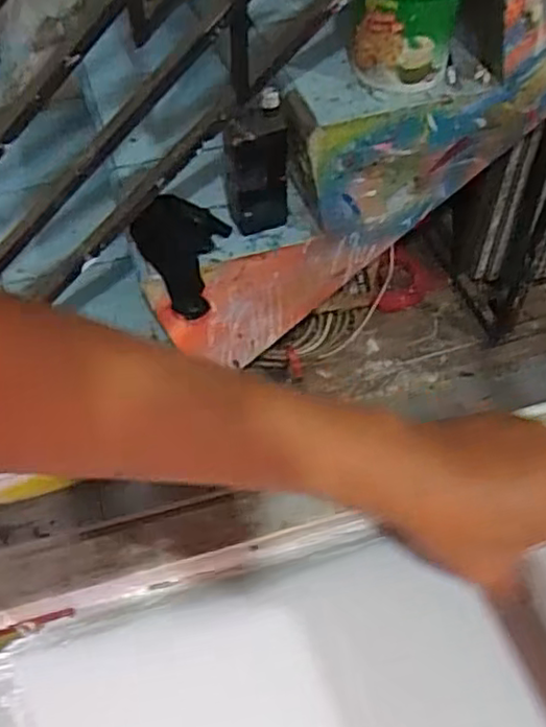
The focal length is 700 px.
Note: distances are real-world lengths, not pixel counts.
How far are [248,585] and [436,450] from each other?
0.17m

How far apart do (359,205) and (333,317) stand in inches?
19.57

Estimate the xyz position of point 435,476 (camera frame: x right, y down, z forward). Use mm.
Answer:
(75, 52, 318)

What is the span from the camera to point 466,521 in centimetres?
32.1

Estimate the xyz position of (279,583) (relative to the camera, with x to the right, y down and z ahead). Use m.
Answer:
(0.004, 0.136, 0.426)

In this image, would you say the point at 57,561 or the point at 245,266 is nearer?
the point at 57,561

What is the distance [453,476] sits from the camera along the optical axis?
318 millimetres

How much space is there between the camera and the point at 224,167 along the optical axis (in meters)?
1.10

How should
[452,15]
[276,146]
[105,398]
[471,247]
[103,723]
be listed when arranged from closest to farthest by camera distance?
[105,398]
[103,723]
[452,15]
[276,146]
[471,247]

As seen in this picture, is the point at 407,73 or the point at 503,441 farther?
the point at 407,73

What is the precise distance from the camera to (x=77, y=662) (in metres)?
0.41

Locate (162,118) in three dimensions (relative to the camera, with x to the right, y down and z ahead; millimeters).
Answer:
(-199, -440, 1288)

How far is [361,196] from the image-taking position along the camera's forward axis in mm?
1135

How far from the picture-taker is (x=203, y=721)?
1.262 ft

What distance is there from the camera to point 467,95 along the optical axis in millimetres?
1057

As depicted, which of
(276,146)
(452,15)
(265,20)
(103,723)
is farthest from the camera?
(265,20)

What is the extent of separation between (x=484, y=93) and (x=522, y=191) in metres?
0.47

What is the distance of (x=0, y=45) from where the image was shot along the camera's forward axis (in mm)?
1661

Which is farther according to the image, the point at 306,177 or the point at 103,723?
the point at 306,177

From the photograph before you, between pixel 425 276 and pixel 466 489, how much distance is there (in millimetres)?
1451

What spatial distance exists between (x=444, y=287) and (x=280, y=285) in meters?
0.60

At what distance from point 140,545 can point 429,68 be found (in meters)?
0.85

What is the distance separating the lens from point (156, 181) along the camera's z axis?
3.414ft
